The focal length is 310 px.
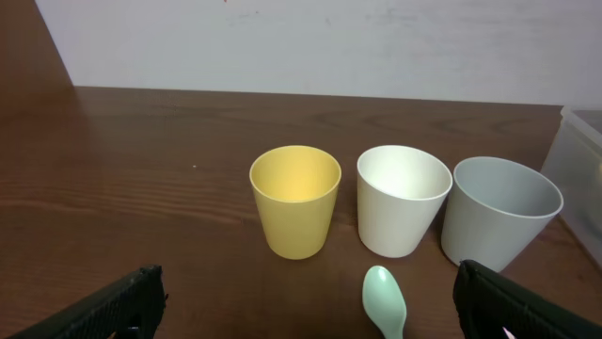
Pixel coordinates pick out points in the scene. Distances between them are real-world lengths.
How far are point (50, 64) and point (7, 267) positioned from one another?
18.38 inches

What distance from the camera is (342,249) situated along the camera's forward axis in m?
0.29

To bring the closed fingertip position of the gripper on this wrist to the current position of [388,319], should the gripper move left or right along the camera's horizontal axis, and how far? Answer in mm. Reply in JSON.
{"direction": "right", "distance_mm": 65}

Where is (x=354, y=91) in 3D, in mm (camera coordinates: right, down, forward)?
(96, -148, 577)

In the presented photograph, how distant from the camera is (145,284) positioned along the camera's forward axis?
85 millimetres

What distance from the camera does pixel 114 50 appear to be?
57.3cm

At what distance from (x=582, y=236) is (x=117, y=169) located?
0.53 meters

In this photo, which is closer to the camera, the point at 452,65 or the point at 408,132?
the point at 408,132

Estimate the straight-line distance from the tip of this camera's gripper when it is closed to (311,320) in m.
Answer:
0.16

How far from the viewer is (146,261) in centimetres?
27.9

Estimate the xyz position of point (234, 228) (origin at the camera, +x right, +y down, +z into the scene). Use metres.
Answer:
(-0.070, 0.060, 0.313)

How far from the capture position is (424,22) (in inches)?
19.41

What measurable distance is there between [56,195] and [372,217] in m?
0.36

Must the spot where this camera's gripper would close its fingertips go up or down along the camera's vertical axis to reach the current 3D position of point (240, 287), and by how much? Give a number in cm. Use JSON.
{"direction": "down", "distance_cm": 6.6}

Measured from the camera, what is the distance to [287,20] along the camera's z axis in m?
0.51

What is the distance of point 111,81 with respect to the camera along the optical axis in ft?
2.01

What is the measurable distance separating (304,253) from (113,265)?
0.17 metres

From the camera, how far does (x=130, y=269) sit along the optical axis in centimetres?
27.3

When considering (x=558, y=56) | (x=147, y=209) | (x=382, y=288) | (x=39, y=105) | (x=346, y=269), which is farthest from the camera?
(x=39, y=105)

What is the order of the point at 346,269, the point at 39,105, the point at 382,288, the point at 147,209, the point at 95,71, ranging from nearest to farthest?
the point at 382,288, the point at 346,269, the point at 147,209, the point at 39,105, the point at 95,71

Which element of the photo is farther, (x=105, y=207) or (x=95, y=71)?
(x=95, y=71)

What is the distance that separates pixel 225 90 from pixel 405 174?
0.43 m

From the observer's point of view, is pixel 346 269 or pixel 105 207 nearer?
pixel 346 269

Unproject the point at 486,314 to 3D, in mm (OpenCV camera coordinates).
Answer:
(48, 38, 79)

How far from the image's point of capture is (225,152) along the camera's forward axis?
0.43m

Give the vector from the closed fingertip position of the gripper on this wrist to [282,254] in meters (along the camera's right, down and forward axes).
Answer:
(-0.018, 0.044, 0.186)

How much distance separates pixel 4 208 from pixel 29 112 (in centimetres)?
28.2
